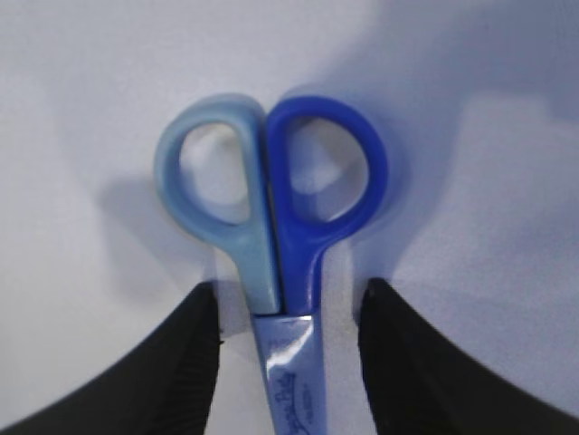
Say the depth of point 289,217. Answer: Approximately 105 millimeters
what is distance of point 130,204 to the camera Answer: Approximately 112 millimeters
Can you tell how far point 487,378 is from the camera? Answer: Approximately 74 millimeters
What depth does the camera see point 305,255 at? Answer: Approximately 108 millimeters
